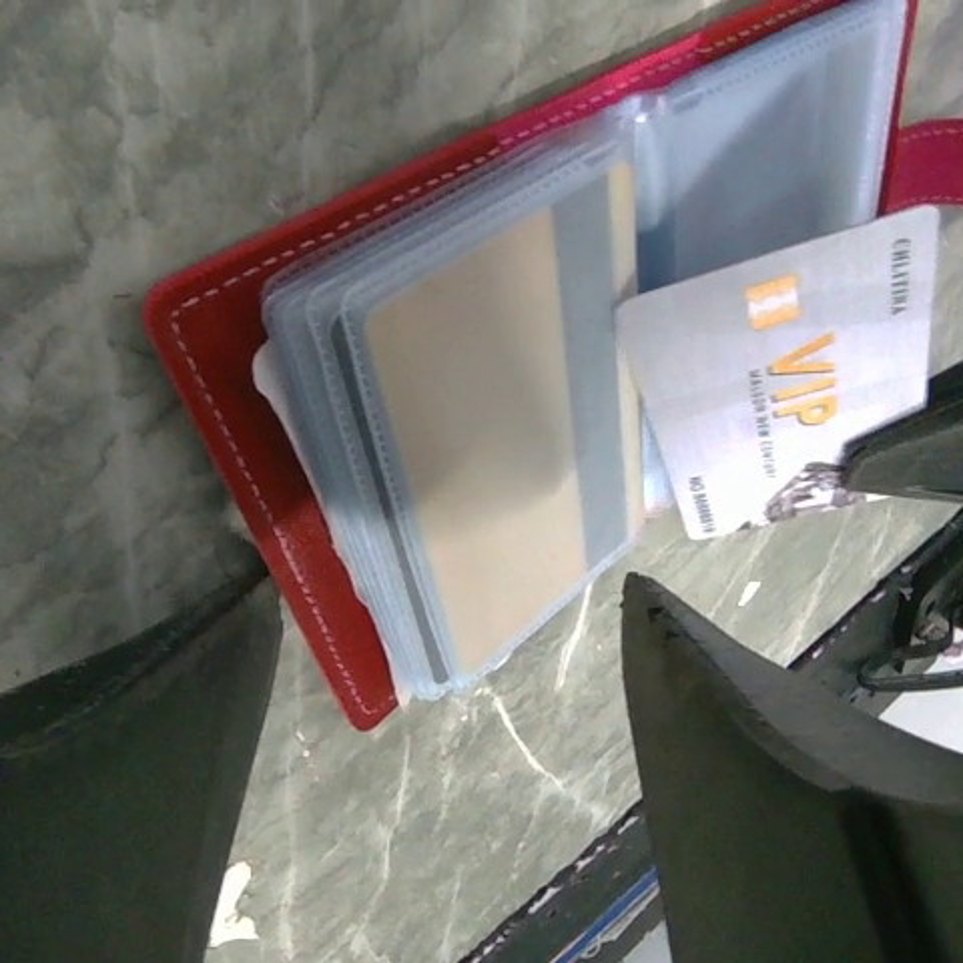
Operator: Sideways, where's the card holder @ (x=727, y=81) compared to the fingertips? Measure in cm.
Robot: Right: 4.7 cm.
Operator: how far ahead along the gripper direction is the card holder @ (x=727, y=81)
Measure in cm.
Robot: 6.4 cm.
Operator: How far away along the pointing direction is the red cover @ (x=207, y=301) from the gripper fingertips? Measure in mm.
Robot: 10 mm.
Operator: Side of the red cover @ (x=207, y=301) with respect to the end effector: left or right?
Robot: Left.
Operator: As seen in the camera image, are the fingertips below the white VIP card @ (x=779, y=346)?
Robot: Yes.
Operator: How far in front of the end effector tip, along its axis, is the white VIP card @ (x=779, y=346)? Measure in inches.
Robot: 1.6 in.
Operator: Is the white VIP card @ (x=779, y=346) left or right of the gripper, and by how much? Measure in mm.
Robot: Right: 61 mm.
